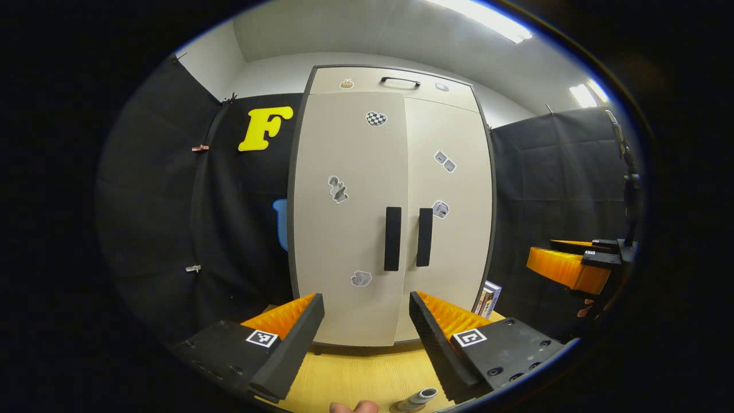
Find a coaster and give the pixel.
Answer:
(401,408)

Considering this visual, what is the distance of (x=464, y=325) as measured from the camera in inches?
2.98

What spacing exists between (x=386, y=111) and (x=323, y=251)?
1.242ft

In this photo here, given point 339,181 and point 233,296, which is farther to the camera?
point 233,296

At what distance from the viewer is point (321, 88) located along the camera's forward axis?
1.327ft

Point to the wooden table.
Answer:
[355,376]

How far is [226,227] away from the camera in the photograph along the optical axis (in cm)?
77.1

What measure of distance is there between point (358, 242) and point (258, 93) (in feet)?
4.068

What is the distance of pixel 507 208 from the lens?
89.3 cm

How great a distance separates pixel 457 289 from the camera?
427 millimetres

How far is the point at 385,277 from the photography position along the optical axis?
1.180ft

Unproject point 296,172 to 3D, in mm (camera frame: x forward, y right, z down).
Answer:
(392, -159, -93)

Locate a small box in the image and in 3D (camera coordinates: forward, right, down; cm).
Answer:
(488, 298), at (51.8, 48.0, 39.9)

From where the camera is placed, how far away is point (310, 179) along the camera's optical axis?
0.385m

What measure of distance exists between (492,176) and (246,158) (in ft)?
3.590

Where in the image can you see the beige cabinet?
(367, 229)

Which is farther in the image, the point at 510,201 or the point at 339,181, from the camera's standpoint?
the point at 510,201

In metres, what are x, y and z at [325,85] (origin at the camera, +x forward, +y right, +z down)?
(0.405, -0.116, -0.403)

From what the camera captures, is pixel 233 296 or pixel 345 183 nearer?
pixel 345 183

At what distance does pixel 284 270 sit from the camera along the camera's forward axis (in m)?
0.881

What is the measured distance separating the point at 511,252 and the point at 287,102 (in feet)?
5.594
